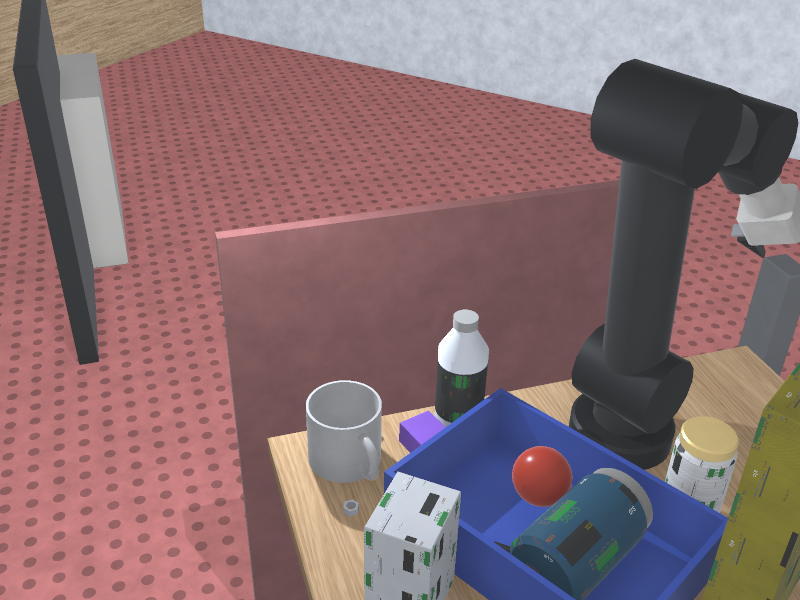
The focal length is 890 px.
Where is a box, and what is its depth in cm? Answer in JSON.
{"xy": [411, 541], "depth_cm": 79.5}
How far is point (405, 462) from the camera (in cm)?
95.7
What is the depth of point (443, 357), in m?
1.059
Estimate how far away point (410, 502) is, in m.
0.834
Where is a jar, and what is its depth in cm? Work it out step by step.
Location: (704, 460)
Endpoints: (691, 496), (715, 419)
Size in the image = √((715 − 691)² + (496 − 419)²) = 81 px
Real size ≈ 8.6 cm
Depth = focal length × real size / size in the image = 890 × 8.6 / 81 = 94.5 cm
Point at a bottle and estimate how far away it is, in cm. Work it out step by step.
Location: (461, 368)
Endpoints: (437, 367), (486, 370)
Size in the image = √((486 − 437)² + (370 − 367)²) = 49 px
Real size ≈ 5.9 cm
Depth = focal length × real size / size in the image = 890 × 5.9 / 49 = 107.2 cm
